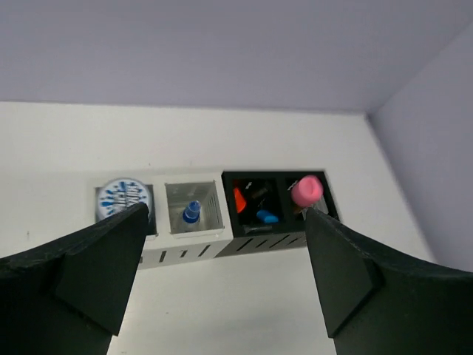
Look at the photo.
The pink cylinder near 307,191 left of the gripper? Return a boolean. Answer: false
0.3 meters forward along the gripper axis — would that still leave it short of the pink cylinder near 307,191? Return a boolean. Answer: false
